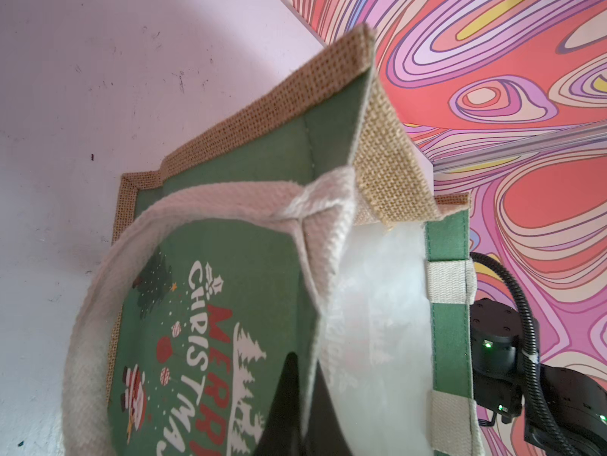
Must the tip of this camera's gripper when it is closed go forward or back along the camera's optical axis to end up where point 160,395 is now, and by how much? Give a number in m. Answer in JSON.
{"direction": "forward", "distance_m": 0.043}

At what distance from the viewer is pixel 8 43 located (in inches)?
7.08

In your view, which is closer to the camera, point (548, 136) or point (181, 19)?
point (181, 19)

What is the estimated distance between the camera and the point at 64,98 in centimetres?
20.1

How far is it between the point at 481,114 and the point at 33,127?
2.704 ft

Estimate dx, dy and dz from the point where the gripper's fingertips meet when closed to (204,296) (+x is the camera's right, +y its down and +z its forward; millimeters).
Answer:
(-46, -18, 26)

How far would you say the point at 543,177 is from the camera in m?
0.700

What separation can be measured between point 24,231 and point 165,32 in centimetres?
22.2

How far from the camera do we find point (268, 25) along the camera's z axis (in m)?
0.376

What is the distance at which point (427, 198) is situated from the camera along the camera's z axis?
0.127m

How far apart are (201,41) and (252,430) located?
356mm

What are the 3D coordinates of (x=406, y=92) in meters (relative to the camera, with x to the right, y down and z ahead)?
(0.242, -0.301, 0.604)

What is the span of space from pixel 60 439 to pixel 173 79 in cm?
31.2

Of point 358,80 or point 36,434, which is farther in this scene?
point 36,434

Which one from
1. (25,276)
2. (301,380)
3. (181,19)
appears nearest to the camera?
(301,380)

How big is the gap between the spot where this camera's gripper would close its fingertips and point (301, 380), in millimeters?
28

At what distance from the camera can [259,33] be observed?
0.362m

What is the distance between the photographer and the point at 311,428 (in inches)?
2.45

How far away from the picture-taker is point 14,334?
0.174 metres

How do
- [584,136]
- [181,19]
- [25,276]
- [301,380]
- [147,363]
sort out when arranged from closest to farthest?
[301,380] < [147,363] < [25,276] < [181,19] < [584,136]

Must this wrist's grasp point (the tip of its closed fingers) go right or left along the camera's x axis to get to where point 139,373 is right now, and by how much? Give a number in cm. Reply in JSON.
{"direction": "left", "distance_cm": 10.3}

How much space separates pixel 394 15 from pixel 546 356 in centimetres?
80.5

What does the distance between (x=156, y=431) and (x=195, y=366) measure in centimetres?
4.9

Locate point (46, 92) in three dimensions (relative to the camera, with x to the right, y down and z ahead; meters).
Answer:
(-0.204, -0.100, 0.194)

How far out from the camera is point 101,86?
0.721ft

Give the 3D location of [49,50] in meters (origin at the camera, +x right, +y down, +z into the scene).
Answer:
(-0.205, -0.134, 0.196)

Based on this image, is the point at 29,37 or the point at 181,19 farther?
the point at 181,19
